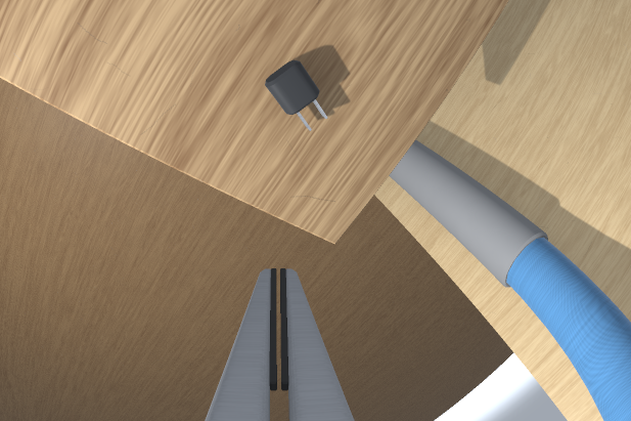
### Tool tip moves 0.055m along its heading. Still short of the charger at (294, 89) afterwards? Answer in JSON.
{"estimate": true}

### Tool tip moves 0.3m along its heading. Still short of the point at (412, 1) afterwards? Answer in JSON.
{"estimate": false}

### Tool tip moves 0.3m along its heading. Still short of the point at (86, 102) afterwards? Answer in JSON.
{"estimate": false}

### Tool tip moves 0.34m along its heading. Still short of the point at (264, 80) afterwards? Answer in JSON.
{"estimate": false}

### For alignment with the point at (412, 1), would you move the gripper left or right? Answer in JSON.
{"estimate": "right"}

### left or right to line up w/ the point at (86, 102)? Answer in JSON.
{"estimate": "left"}

